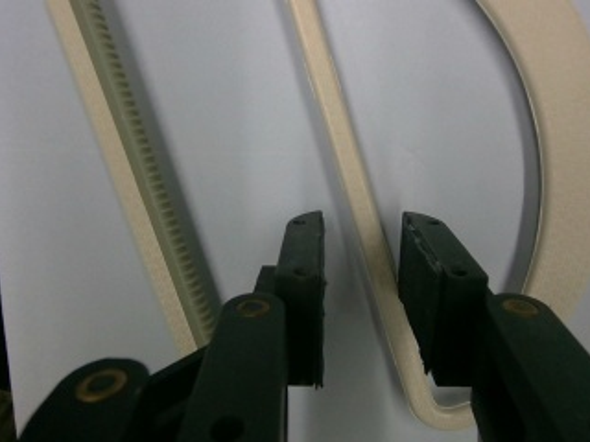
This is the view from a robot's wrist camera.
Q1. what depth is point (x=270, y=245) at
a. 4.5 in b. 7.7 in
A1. a. 4.5 in

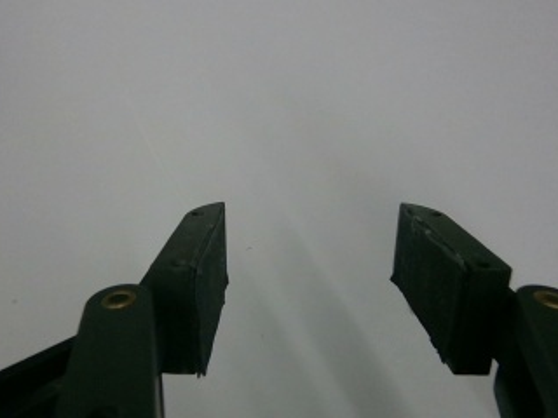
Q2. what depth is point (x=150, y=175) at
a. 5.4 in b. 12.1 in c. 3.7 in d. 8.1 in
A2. d. 8.1 in

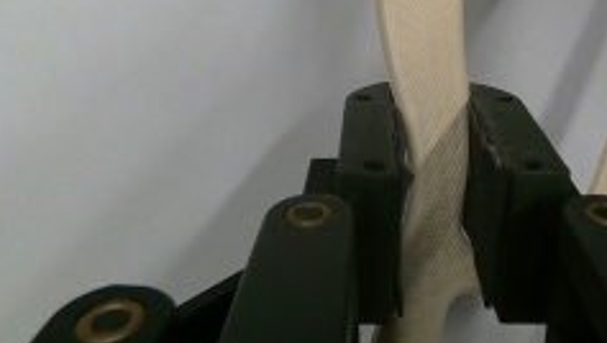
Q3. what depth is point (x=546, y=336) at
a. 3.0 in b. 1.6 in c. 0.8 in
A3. a. 3.0 in

